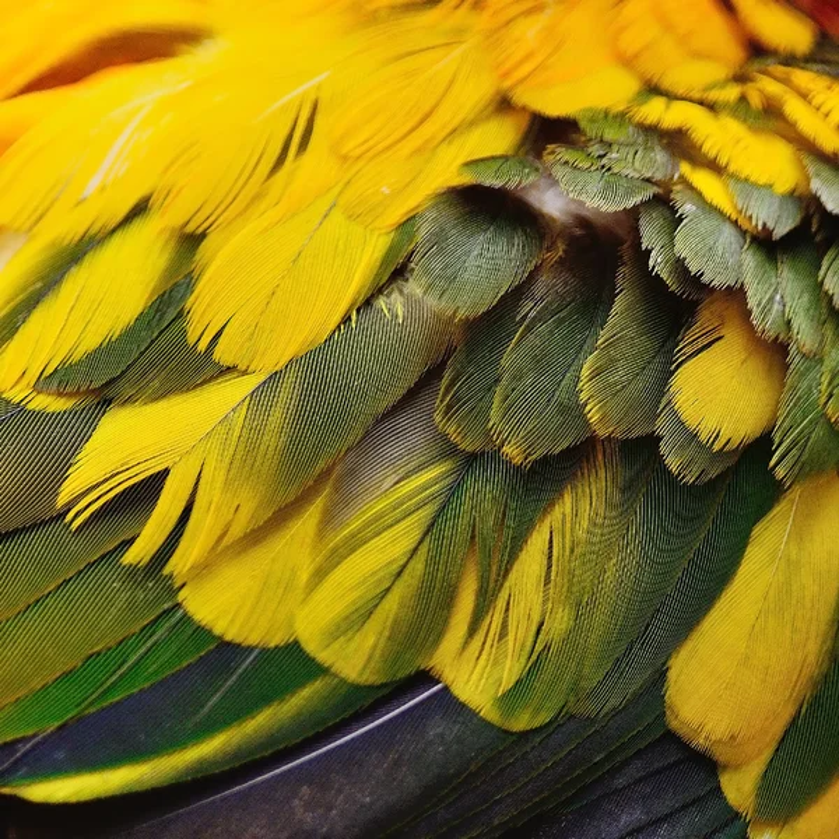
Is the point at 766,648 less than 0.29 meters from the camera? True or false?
true
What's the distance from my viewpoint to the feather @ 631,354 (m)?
0.137 meters
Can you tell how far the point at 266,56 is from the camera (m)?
0.144 meters
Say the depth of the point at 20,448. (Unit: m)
0.132 meters
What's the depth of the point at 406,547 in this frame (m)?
0.137 meters
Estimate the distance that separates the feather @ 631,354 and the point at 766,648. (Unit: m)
0.033 meters
